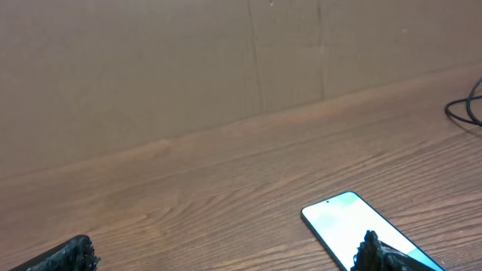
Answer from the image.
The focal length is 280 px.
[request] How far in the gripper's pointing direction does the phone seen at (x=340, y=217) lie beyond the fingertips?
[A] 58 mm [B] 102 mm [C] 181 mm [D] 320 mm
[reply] [C]
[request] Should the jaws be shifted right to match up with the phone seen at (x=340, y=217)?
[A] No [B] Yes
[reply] [B]
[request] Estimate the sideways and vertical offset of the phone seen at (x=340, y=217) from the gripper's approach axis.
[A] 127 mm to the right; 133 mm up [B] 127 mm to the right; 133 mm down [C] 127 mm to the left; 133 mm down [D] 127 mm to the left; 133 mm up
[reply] [B]
